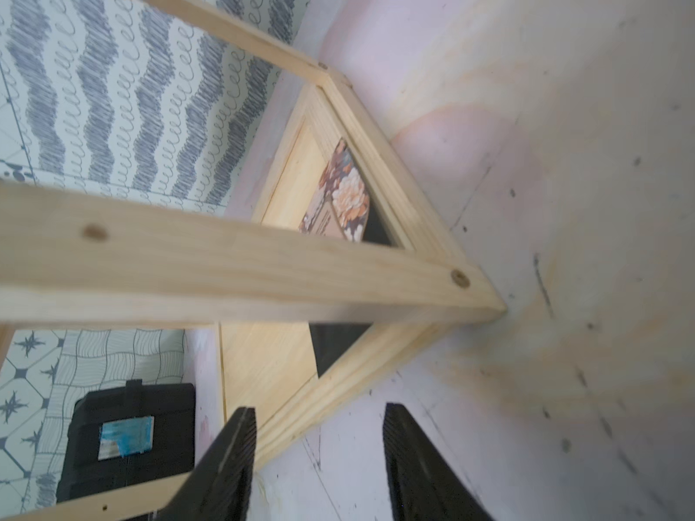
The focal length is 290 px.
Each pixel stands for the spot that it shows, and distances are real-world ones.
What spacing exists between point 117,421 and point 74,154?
0.381 meters

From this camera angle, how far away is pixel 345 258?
0.076m

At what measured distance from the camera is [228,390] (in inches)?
11.40

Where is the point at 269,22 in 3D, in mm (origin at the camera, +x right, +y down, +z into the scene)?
(-85, -241, 305)

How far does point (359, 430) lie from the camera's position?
0.161 m

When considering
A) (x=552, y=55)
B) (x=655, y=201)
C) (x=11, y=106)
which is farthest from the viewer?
(x=11, y=106)

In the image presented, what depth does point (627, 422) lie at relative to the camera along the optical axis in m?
0.083

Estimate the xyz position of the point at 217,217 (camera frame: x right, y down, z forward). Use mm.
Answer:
(-28, -9, 60)

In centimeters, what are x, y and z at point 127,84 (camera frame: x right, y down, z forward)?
(-26.0, -19.3, 31.2)

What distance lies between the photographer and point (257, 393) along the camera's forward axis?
0.225m

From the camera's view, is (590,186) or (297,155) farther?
(297,155)

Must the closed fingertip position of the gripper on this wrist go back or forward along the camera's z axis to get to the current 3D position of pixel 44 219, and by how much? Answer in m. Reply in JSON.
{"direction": "back", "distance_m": 0.055}

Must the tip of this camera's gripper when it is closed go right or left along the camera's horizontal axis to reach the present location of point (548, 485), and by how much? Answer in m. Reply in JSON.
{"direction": "right", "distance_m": 0.069}

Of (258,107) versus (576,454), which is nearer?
(576,454)

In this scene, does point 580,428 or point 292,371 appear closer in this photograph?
point 580,428

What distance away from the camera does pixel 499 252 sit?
0.112 metres

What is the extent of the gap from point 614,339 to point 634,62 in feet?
0.232

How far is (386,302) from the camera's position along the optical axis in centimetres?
7.5

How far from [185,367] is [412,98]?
701mm

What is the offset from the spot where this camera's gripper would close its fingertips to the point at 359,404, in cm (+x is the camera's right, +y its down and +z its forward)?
(1.6, 2.4, 6.6)

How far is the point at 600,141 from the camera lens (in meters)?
0.092

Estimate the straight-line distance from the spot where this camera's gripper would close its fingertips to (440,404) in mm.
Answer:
55

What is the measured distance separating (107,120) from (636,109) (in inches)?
18.76

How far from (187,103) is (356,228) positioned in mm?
346

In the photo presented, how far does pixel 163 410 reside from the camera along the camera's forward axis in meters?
0.471

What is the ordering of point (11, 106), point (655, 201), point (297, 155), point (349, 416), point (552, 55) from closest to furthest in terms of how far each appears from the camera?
point (655, 201)
point (552, 55)
point (349, 416)
point (297, 155)
point (11, 106)

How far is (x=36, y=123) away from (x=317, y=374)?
18.07 inches
